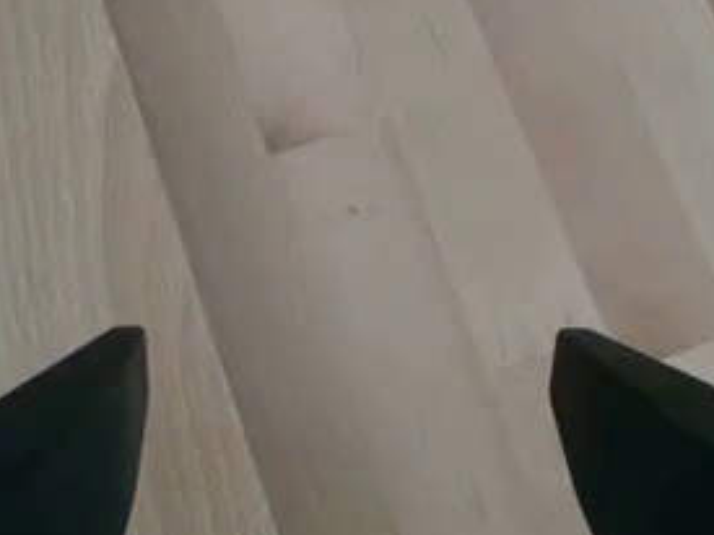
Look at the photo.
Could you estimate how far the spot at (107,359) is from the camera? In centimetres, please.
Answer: Its depth is about 9.2 cm.
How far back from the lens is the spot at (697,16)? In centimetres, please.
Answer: Estimated at 34.1 cm.
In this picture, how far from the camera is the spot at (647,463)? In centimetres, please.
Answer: Its depth is about 9.0 cm.
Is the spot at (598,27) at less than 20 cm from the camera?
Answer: No.
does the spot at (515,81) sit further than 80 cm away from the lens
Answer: No.
